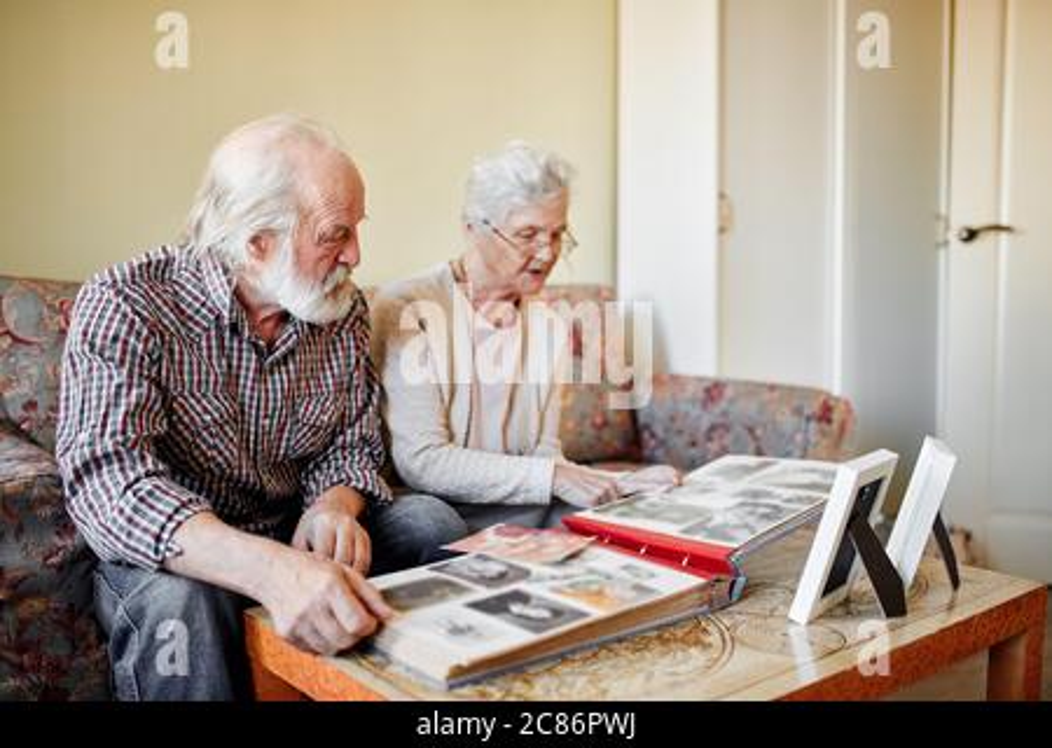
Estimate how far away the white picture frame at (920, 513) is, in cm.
112.7
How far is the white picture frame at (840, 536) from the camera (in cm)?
103.2
